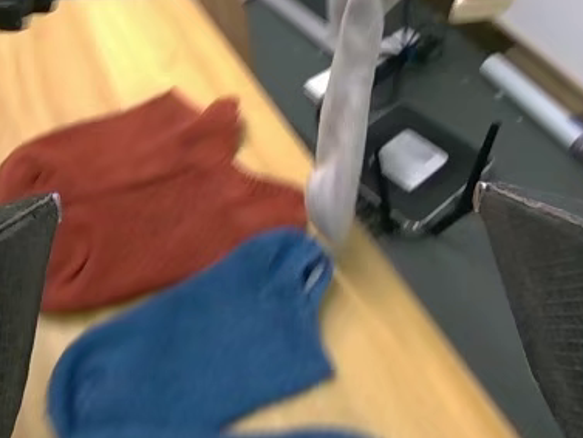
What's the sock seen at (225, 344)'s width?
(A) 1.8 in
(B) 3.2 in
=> B
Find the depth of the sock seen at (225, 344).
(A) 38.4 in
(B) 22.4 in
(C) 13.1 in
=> C
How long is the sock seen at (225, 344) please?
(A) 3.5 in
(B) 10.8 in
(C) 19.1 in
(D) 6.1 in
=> D
